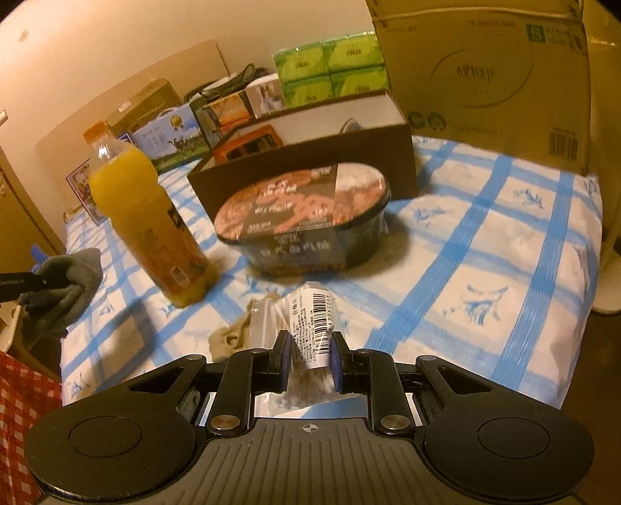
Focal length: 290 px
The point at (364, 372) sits 9 centimeters from the camera.
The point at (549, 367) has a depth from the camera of 18 centimeters.
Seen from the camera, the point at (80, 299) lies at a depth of 25 centimeters.
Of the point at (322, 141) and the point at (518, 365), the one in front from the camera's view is the point at (518, 365).
